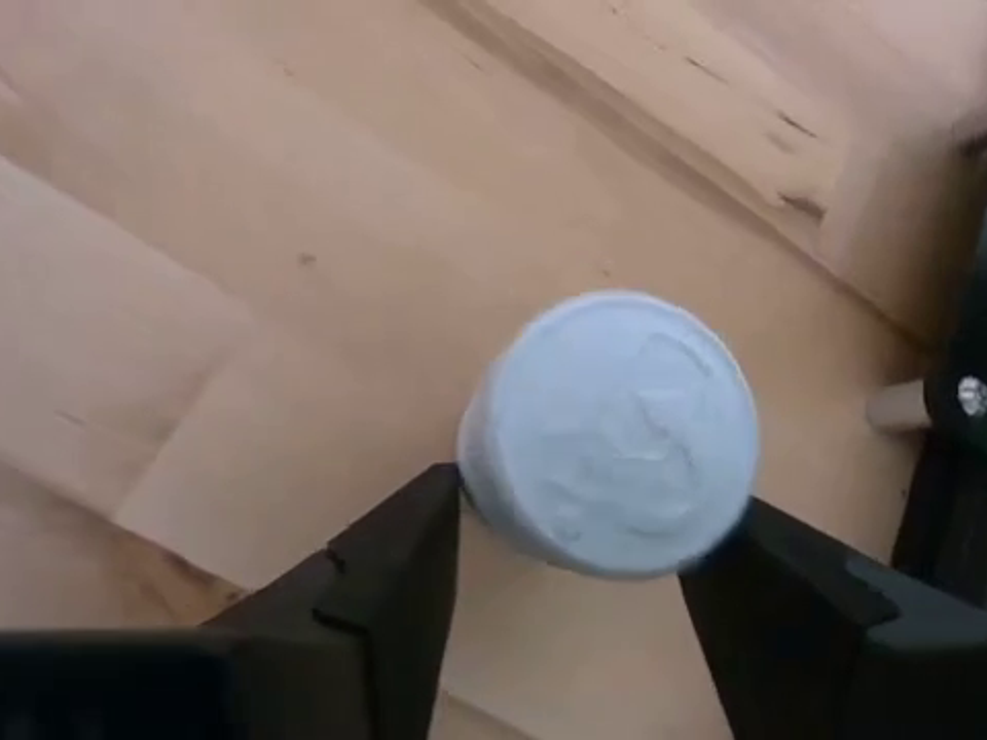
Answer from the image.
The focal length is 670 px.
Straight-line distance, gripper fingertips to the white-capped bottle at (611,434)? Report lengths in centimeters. 3.4 centimeters
